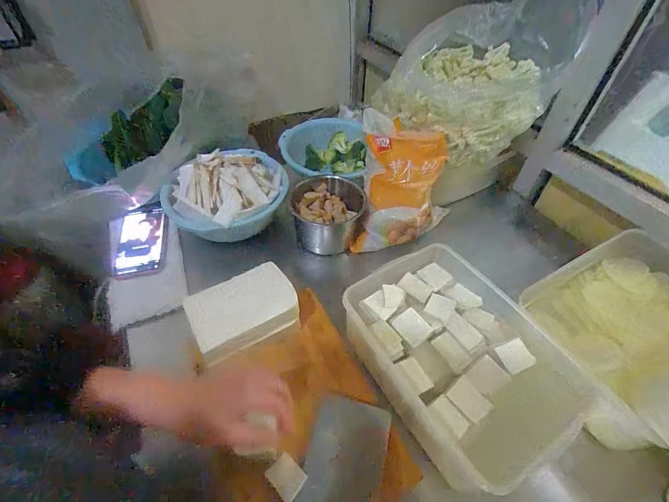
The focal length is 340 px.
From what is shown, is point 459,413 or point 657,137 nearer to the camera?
point 459,413

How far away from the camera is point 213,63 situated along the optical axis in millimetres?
735

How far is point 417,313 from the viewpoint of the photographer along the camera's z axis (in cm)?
46.4

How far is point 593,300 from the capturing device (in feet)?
1.70

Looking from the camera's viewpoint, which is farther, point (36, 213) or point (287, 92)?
point (287, 92)

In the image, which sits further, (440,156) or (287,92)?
(287,92)

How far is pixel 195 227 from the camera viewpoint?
1.832 feet

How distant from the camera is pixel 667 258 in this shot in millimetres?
535

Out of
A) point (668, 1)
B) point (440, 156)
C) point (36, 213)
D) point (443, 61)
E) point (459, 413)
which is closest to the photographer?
point (459, 413)

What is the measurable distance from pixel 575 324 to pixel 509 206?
1.026ft

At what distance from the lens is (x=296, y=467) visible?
0.38 metres

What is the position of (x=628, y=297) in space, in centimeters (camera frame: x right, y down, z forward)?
(44.2, 7.1, 51.0)

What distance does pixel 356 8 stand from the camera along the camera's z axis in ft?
2.38

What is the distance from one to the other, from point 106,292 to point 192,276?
5.07 inches

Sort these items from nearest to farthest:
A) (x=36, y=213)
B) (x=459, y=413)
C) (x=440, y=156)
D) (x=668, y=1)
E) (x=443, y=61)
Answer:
(x=459, y=413), (x=440, y=156), (x=36, y=213), (x=443, y=61), (x=668, y=1)

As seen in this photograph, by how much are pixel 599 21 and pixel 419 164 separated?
1.150 ft

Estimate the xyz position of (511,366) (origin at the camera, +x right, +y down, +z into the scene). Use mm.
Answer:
(219, 143, 419)

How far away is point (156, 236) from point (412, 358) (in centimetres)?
49.7

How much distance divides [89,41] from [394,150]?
1.840 ft

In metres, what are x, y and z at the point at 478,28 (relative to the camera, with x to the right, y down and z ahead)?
(0.265, -0.409, 0.623)

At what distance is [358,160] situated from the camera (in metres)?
0.76

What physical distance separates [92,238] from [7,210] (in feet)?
0.43

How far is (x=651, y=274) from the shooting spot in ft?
1.73
